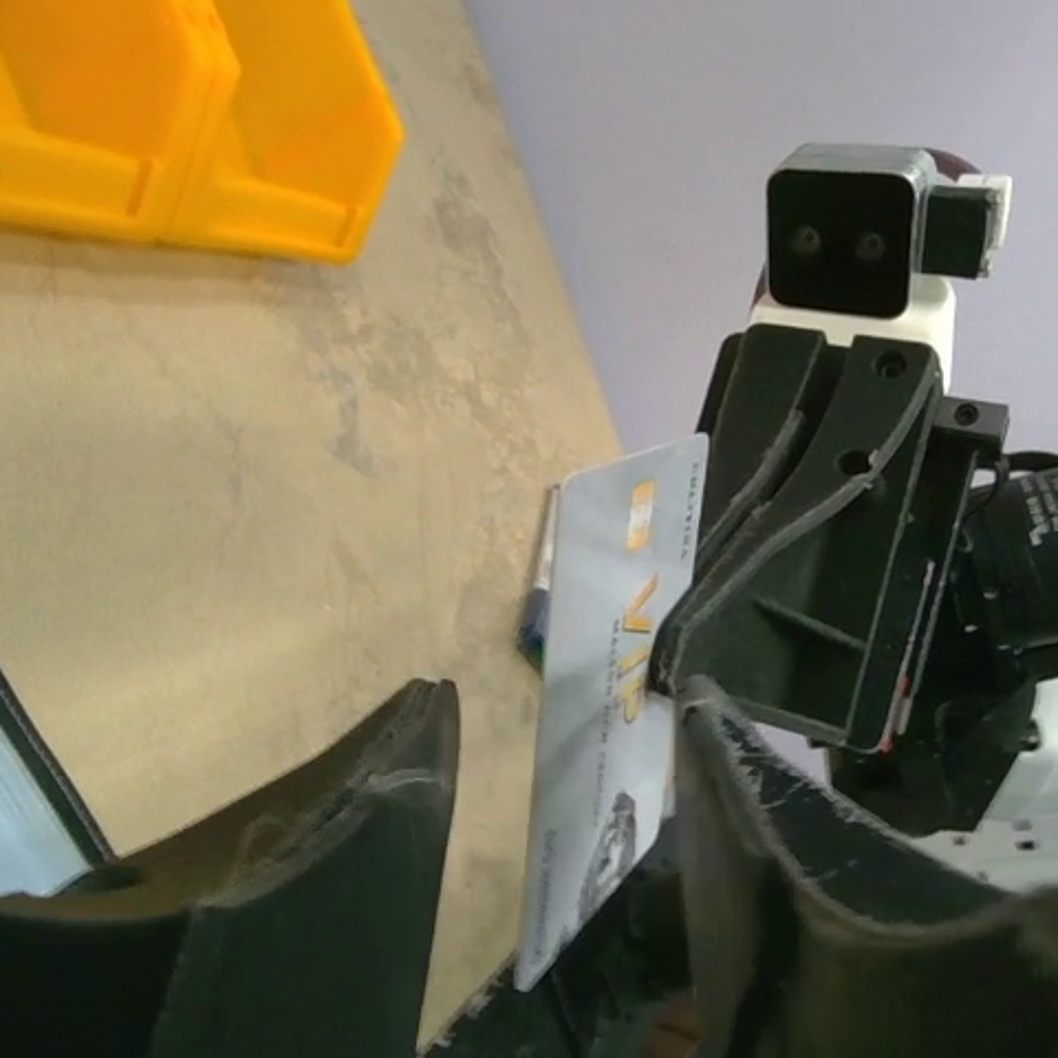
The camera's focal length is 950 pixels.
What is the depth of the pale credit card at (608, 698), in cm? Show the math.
Actual size ≈ 8.1 cm
Edge pixels: (584, 924), (635, 455)
Size in the image = √((635 - 584)² + (924 - 455)²) = 472 px
Distance from the camera = focal length · actual size / size in the image = 950 · 8.1 / 472 = 16.3 cm
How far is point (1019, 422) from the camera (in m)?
0.672
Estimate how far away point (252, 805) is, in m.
0.091
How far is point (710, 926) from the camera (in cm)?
9.5
